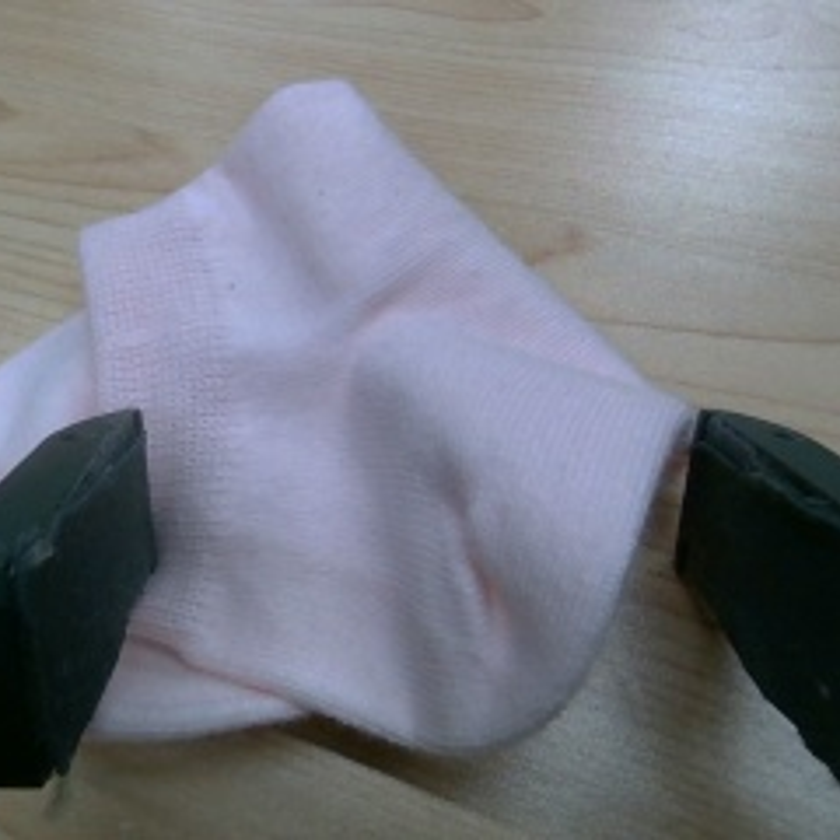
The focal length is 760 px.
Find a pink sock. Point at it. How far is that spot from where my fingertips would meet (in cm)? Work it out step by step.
Where the fingertips would meet: pixel (415, 463), depth: about 11.2 cm
Pink sock: pixel (411, 432), depth: about 9.2 cm
Forward = object depth - fingertip depth = 9.2 - 11.2 = -2.0 cm
Right of the fingertips: about -0.2 cm
Down from the fingertips: about -0.5 cm
Straight-line distance = sqrt(forward^2 + right^2 + down^2) = sqrt((-2.0)^2 + (-0.2)^2 + (-0.5)^2) = 2.1 cm
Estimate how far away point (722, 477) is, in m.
0.082
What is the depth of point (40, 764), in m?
0.066
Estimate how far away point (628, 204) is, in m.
0.134
